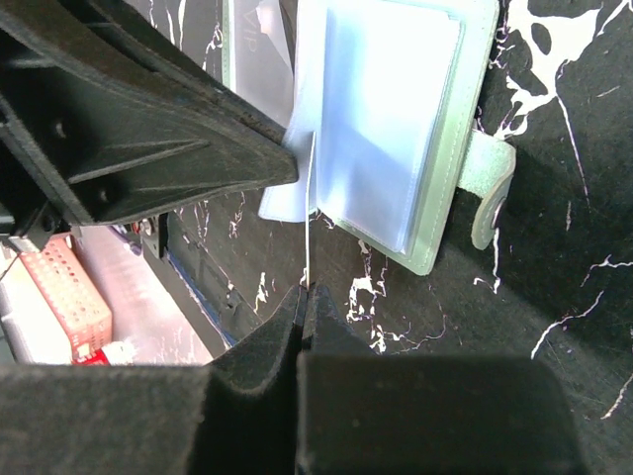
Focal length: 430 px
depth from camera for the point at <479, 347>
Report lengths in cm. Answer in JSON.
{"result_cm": 17.6}

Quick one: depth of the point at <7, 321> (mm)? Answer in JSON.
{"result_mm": 2331}

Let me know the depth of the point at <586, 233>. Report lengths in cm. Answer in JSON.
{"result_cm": 13.2}

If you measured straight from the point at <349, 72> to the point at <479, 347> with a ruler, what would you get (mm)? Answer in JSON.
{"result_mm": 125}

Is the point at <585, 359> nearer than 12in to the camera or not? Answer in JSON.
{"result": true}

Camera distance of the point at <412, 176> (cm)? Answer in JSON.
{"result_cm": 17.0}

